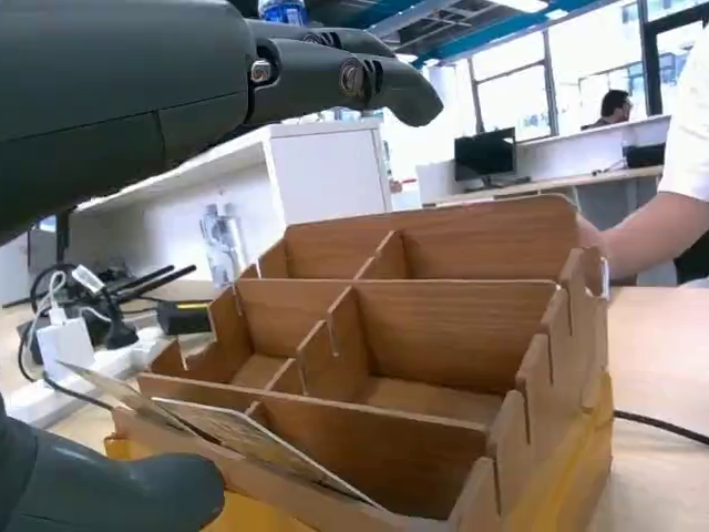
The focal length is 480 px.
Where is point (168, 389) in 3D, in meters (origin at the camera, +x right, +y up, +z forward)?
(-0.096, -0.064, 0.238)

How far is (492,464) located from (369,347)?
12.2cm

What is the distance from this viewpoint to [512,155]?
2608 millimetres

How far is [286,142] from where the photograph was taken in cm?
56.6

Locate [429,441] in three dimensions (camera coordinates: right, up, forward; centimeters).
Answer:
(2.4, -5.8, 15.7)

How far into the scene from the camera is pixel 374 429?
169mm

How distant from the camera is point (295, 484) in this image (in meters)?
0.16

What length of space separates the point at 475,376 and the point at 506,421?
0.08m

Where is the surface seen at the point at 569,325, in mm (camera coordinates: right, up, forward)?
(81, -23, 186)

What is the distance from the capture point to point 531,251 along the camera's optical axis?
0.775 ft

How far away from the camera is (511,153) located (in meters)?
2.61

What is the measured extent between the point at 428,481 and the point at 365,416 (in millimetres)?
30

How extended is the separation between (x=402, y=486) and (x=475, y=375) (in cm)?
7.0

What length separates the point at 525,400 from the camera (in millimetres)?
153

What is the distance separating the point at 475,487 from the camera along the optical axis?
130 mm

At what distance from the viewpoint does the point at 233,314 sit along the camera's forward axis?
12.01 inches
